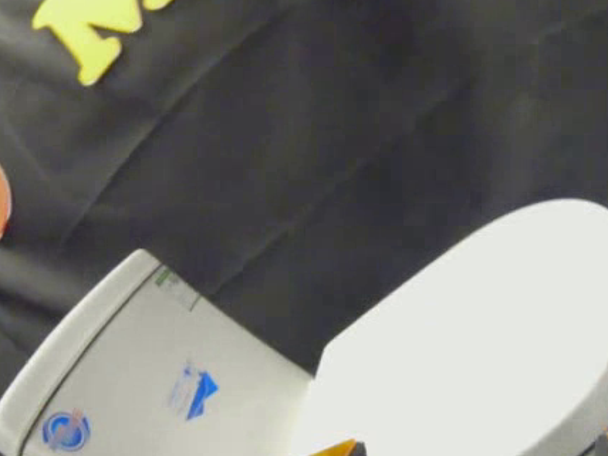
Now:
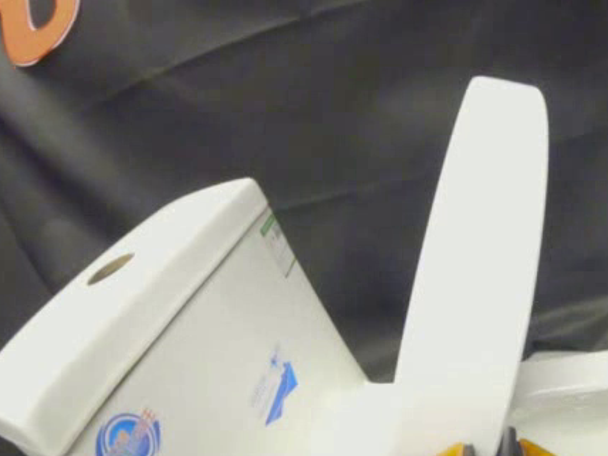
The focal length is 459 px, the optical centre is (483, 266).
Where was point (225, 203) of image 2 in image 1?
[117, 271]
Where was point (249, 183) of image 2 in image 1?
[139, 252]
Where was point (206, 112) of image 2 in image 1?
[140, 216]
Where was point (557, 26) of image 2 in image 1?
[356, 22]
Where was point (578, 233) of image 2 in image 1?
[496, 187]
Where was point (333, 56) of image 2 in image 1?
[202, 132]
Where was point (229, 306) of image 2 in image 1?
[135, 337]
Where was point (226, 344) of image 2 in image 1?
[138, 363]
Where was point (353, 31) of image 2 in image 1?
[205, 107]
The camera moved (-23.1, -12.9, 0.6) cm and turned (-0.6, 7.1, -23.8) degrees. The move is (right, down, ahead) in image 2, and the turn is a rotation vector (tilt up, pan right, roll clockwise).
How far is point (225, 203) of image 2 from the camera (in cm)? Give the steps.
Same point in image 1: (117, 271)
Lens distortion: too large to triangulate
Depth ≈ 37.2 cm
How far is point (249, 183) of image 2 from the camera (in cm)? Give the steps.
Same point in image 1: (139, 252)
Lens distortion: too large to triangulate
Depth ≈ 42.1 cm
